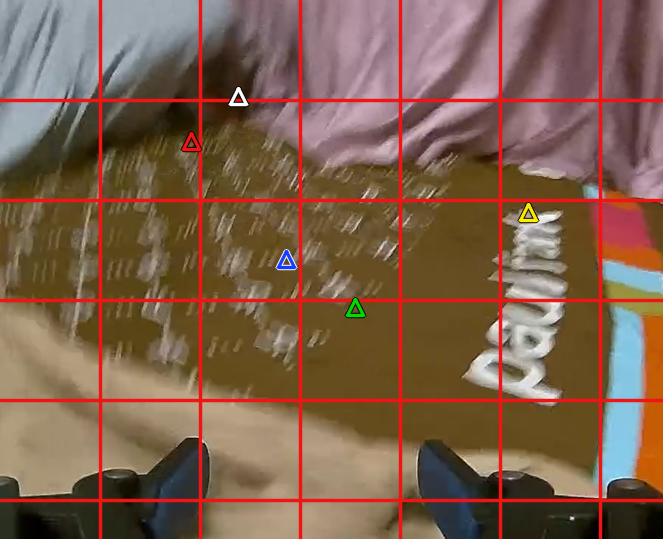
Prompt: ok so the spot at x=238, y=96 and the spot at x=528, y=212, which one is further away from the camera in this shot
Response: The spot at x=238, y=96.

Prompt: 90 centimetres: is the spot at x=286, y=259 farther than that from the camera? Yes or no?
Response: No.

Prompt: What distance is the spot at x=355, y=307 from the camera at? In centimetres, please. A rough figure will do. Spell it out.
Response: Forty-five centimetres.

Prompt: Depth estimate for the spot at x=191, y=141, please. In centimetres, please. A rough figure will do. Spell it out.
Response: Eighty-eight centimetres.

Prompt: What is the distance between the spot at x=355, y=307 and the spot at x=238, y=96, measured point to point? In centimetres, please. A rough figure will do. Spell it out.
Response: Ninety-five centimetres.

